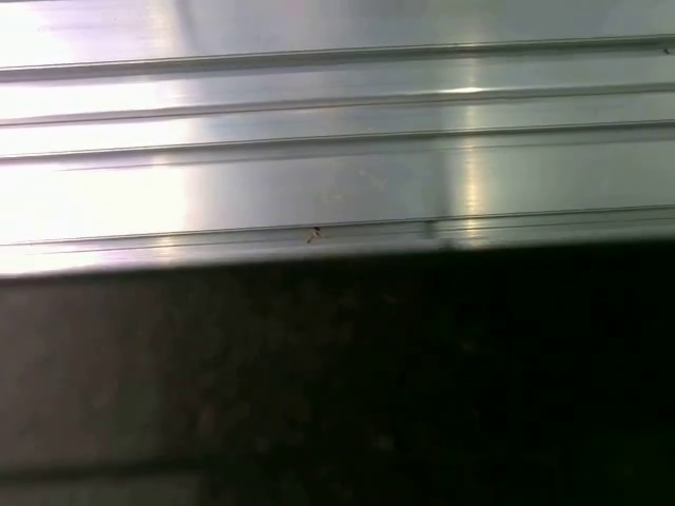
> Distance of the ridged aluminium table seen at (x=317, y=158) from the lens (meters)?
About 0.195 m from the camera.
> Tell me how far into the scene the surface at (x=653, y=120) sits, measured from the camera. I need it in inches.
Somewhere near 7.7 in.
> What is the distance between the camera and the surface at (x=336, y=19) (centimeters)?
19.0 cm from the camera.
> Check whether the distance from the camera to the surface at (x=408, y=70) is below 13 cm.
no
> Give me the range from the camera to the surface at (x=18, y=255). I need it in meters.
Maybe 0.193 m.
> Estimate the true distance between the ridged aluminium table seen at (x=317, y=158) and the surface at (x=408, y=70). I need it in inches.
Around 2.3 in.
